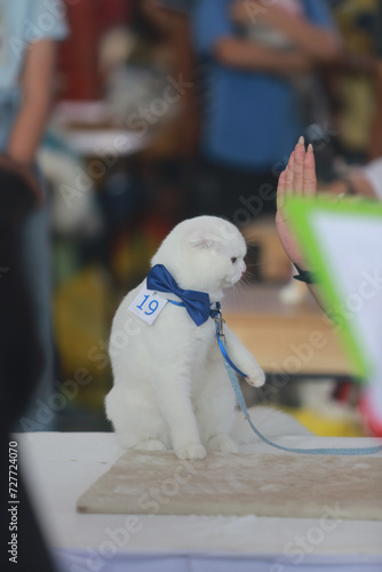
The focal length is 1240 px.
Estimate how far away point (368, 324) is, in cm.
173.8
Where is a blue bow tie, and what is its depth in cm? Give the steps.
Location: (185, 295)
Endpoints: (150, 270), (208, 315)
Span in the image = sqrt((208 - 150)^2 + (315 - 270)^2) = 73 px
True span ≈ 9.9 cm
Distance = focal length * true span / span in the image = 1240 * 9.9 / 73 = 168.2 cm
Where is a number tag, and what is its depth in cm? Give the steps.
Location: (148, 306)
Endpoints: (133, 312), (165, 298)
Span in the image = sqrt((165 - 133)^2 + (312 - 298)^2) = 35 px
True span ≈ 4.8 cm
Distance = focal length * true span / span in the image = 1240 * 4.8 / 35 = 170.1 cm
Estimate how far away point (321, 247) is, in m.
1.697
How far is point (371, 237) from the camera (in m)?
1.690
